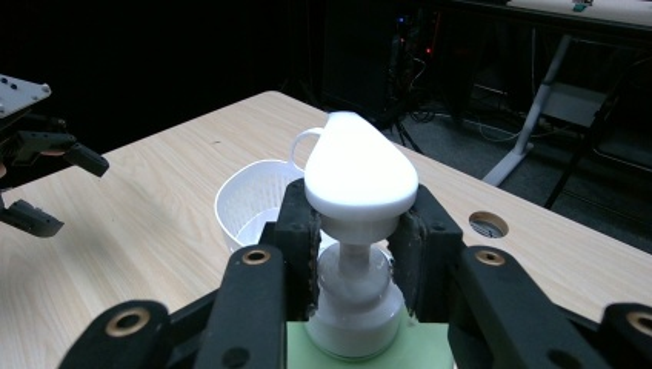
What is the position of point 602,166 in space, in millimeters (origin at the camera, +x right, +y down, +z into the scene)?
(1340, -84, 1606)

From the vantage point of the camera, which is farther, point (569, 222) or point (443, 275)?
point (569, 222)

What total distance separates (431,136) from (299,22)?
2.981 feet

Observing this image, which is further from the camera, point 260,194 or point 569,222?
point 569,222

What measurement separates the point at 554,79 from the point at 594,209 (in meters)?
0.570

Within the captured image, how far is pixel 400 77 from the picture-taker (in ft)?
6.408

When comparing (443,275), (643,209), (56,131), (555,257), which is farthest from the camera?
(643,209)

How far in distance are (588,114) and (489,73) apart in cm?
77.3

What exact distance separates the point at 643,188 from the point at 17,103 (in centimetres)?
206.6

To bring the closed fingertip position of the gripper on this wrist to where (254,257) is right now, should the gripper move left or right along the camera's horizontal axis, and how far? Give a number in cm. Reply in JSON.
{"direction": "left", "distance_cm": 2.4}

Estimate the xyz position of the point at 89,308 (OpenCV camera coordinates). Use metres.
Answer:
(-0.245, 0.129, 0.345)

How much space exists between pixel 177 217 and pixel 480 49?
1.451m

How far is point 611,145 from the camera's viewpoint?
3.267 feet

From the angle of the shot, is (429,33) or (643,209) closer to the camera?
(643,209)

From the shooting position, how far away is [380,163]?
9.1cm

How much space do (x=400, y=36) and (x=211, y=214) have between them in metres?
1.714

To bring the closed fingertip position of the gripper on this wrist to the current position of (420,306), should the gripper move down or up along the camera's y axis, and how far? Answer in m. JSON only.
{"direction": "down", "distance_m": 0.023}

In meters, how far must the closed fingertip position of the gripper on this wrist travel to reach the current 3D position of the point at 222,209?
0.249

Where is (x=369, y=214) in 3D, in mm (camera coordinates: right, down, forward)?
(11, 8, 83)

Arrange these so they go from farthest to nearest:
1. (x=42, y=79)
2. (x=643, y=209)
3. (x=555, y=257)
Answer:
(x=643, y=209) → (x=42, y=79) → (x=555, y=257)

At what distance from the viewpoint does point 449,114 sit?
2029mm

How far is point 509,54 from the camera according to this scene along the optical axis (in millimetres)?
1805

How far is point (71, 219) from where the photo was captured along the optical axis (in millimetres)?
447

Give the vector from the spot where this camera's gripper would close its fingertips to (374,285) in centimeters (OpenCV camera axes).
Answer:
(0.8, 2.9, 0.4)

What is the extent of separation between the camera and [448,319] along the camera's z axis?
0.080 m

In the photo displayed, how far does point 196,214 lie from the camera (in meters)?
0.454

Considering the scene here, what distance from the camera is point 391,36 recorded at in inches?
61.92
